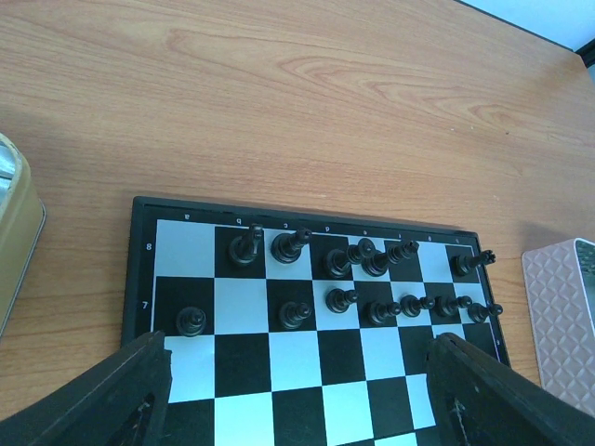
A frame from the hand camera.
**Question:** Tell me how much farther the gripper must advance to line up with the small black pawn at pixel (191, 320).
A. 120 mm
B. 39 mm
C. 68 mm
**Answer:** C

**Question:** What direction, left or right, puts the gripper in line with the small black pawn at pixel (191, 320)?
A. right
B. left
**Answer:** B

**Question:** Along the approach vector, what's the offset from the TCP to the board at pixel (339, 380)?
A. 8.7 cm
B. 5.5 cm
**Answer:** A

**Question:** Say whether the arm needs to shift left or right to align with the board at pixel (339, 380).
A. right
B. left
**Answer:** A

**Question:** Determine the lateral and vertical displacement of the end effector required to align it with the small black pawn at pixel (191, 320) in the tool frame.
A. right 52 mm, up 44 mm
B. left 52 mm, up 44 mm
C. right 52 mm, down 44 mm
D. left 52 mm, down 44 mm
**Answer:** D

